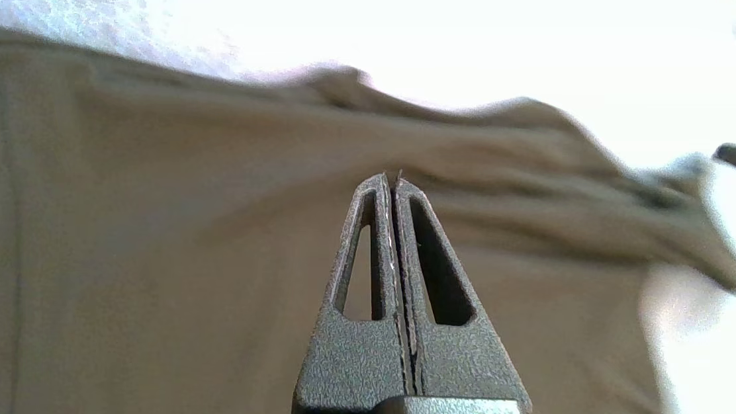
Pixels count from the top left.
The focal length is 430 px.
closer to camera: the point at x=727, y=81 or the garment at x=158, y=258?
The garment at x=158, y=258
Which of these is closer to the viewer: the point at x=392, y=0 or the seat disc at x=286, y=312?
Seat disc not visible
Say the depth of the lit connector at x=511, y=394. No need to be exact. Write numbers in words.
Not in this picture
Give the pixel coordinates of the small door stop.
Small door stop not visible
